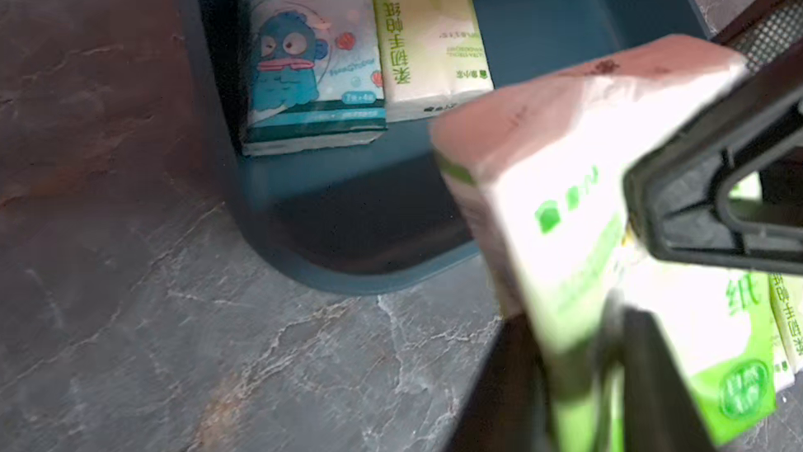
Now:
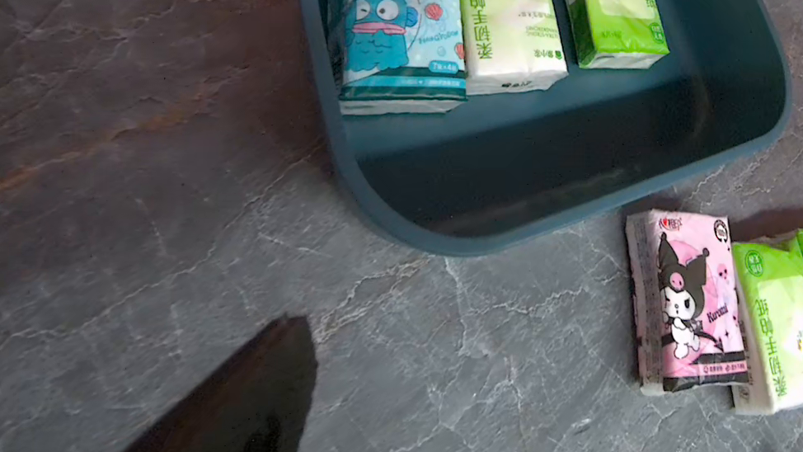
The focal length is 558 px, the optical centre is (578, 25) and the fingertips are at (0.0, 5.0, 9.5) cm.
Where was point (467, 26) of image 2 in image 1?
[384, 53]
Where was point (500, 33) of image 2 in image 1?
[420, 56]
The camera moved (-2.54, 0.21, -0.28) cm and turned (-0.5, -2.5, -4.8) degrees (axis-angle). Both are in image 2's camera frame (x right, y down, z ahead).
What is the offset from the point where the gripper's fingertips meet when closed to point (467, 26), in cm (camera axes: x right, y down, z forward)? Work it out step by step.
Match in image 1: (384, 53)
Lens distortion: small
Without the rotation = (384, 53) rotated by (0.5, 2.5, 4.8) degrees = (409, 33)
Parallax in x = 409 − 467 = -58 px
Pixels from centre = 409 − 578 = -169 px
Depth = (focal length × move right − pixels from centre × move ahead) / parallax = (558 × (-2.54) − (-169) × (-0.28)) / (-58) = (-1417.32 − 47.32) / (-58) = -1464.64 / (-58) = 25.3 cm
Right of the camera = (x − centre x) × depth / focal length = (467 − 578) × 25.3 / 558 = -5.0 cm
Down from the camera = (y − centre y) × depth / focal length = (26 − 25) × 25.3 / 558 = 0.0 cm
Offset = (right, down, depth) − fingertips = (-5.0, 0.0, 25.3) − (0.0, 5.0, 9.5) = (-5.0, -5.0, 15.8) cm
Between the fingers? no
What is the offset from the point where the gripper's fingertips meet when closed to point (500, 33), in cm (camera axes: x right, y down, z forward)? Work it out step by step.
Match in image 1: (420, 56)
Lens distortion: small
Without the rotation = (420, 56) rotated by (0.5, 2.5, 4.8) degrees = (444, 39)
Parallax in x = 444 − 500 = -56 px
Pixels from centre = 444 − 578 = -134 px
Depth = (focal length × move right − pixels from centre × move ahead) / parallax = (558 × (-2.54) − (-134) × (-0.28)) / (-56) = (-1417.32 − 37.52) / (-56) = -1454.84 / (-56) = 26.0 cm
Right of the camera = (x − centre x) × depth / focal length = (500 − 578) × 26.0 / 558 = -3.6 cm
Down from the camera = (y − centre y) × depth / focal length = (33 − 25) × 26.0 / 558 = 0.4 cm
Offset = (right, down, depth) − fingertips = (-3.6, 0.4, 26.0) − (0.0, 5.0, 9.5) = (-3.6, -4.6, 16.5) cm
Between the fingers? no
